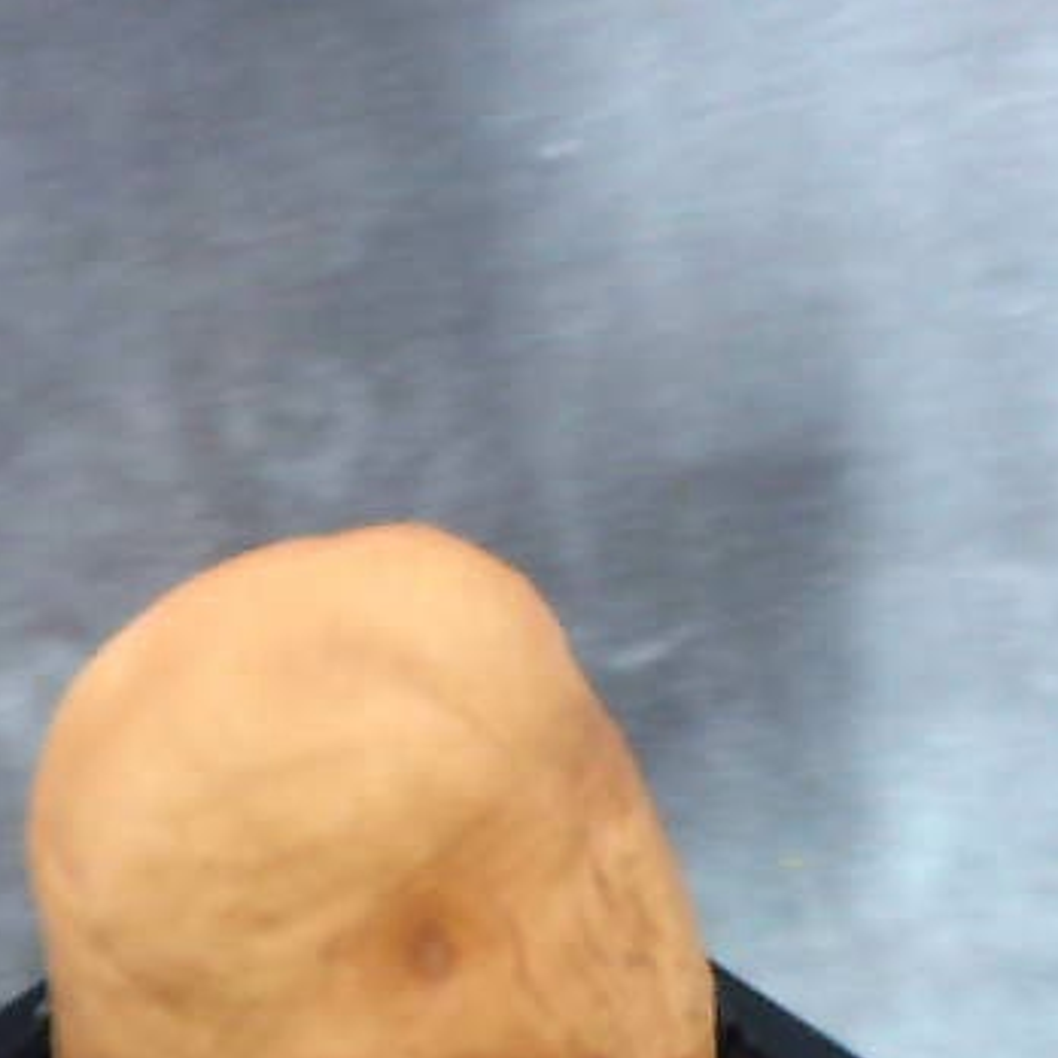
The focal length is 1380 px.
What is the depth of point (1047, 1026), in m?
0.171
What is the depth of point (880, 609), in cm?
16.6
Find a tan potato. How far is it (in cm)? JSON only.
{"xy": [387, 1019], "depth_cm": 9.5}
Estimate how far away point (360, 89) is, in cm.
15.7
